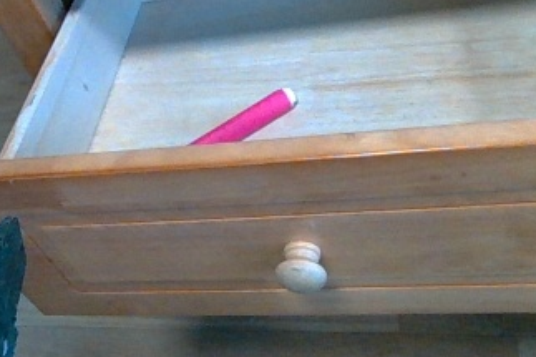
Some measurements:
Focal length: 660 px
- forward distance from the fingertips along the gripper's pointing direction to the honey-brown wooden drawer @ (327, 246): 0.167 metres
- pre-approach TCP alignment for the honey-brown wooden drawer @ (327, 246): Right 0.040 metres, down 0.162 metres
- the bright pink marker @ (244, 115) distance (gripper tips): 0.348 metres
